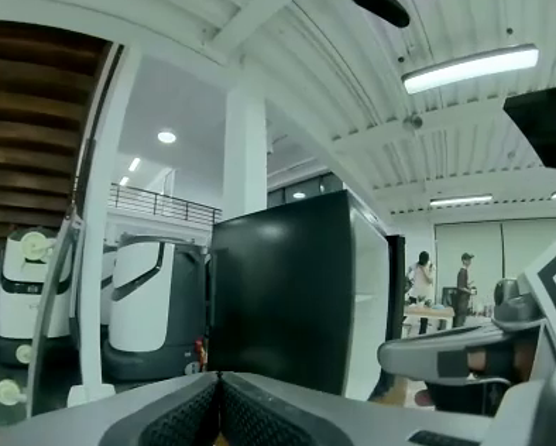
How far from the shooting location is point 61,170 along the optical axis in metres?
1.674

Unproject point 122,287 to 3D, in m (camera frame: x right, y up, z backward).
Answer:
(-1.096, -0.423, -1.186)

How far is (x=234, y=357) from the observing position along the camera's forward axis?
454mm

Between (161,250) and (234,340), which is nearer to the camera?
(234,340)

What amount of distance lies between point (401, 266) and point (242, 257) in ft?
1.864

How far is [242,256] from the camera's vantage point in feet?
1.662

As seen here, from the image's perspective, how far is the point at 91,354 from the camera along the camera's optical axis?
0.736 meters

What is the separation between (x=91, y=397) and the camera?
0.276 meters

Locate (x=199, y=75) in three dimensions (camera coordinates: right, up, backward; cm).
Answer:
(-64.0, 142.3, -179.4)

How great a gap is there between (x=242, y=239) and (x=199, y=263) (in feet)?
3.892

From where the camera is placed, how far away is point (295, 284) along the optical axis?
1.355 ft

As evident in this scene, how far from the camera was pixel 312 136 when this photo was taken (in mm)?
2874

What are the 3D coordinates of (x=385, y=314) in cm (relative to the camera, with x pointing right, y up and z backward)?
(39.0, -29.5, -69.2)

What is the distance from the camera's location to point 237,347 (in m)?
0.458

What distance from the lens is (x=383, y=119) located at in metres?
2.935

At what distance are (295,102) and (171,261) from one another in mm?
2377

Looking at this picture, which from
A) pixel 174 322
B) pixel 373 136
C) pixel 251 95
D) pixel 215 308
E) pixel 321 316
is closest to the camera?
pixel 321 316

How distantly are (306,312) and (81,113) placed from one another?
2.644m

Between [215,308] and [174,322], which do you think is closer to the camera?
[215,308]

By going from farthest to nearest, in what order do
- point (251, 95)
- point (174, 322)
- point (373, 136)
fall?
point (373, 136), point (251, 95), point (174, 322)

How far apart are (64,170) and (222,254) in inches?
103.61

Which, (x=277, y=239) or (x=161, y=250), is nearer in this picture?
(x=277, y=239)

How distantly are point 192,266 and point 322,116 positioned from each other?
102.64 inches
